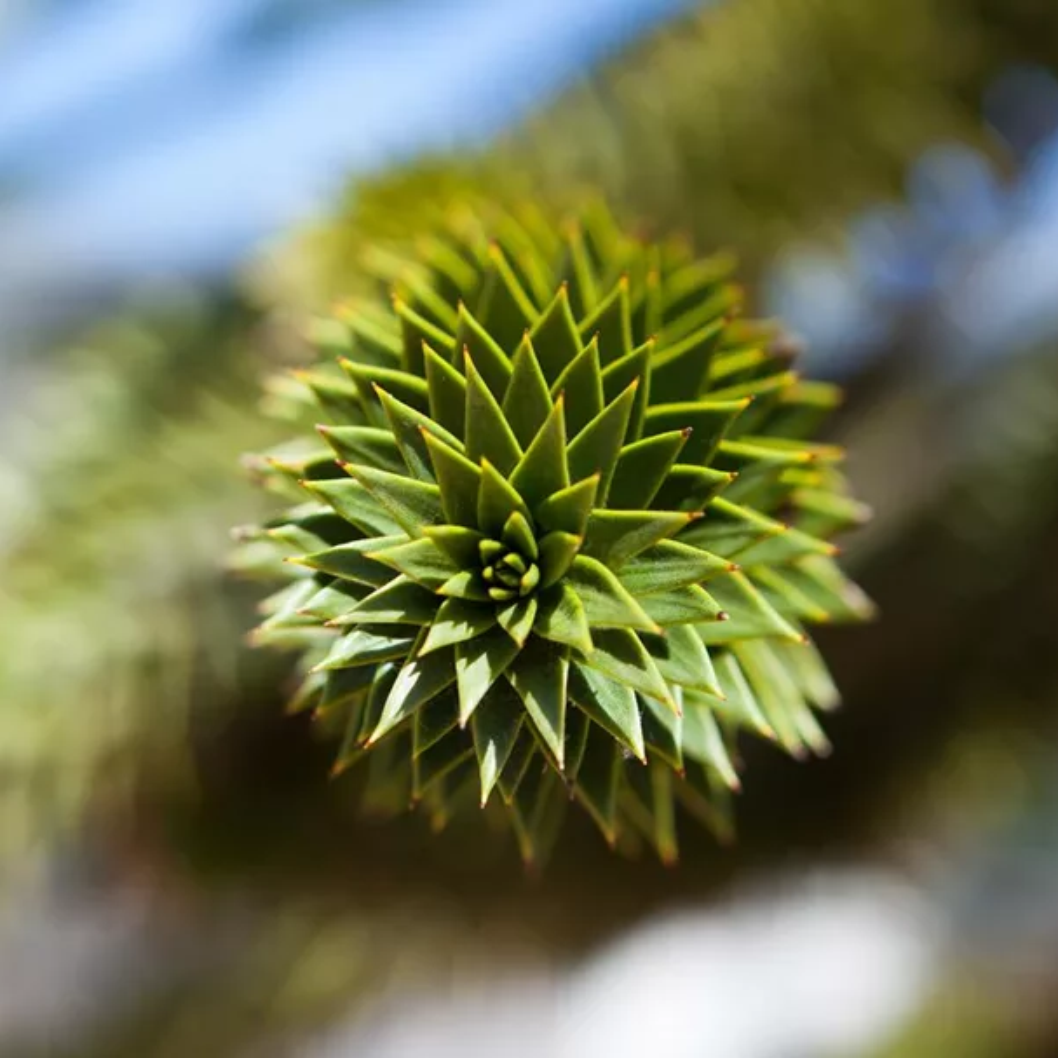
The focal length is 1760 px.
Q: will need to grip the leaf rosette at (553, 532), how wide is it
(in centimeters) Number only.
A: 7.6
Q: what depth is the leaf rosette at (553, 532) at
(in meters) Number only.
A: 0.220
